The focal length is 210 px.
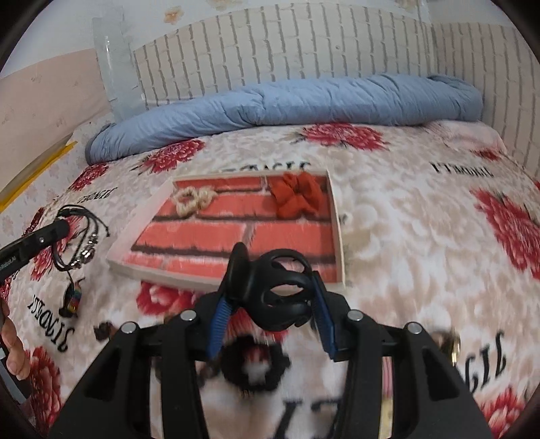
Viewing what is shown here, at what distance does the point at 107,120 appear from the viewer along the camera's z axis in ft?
2.978

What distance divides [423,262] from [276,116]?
0.655m

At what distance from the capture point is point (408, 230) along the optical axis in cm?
25.8

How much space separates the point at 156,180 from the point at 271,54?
0.898 m

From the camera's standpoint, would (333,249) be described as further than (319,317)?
Yes

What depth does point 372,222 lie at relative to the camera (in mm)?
281

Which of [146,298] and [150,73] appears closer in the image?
[146,298]

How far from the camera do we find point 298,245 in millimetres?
273

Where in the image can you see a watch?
[449,341]

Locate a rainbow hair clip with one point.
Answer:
(73, 297)

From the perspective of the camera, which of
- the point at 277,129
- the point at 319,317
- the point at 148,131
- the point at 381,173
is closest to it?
the point at 319,317

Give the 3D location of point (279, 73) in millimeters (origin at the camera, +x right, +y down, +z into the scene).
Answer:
(47, -798, 915)

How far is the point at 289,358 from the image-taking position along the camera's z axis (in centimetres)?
16.7

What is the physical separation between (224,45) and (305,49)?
43.6cm

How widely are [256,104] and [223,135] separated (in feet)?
0.547

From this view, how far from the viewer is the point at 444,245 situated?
0.223m

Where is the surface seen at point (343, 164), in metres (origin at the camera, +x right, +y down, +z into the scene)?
(0.154, -0.121, 0.412)

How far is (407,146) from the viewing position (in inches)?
19.22

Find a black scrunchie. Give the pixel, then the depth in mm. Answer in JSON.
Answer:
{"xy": [253, 368], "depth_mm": 162}

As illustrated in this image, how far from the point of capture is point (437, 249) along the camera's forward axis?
221mm
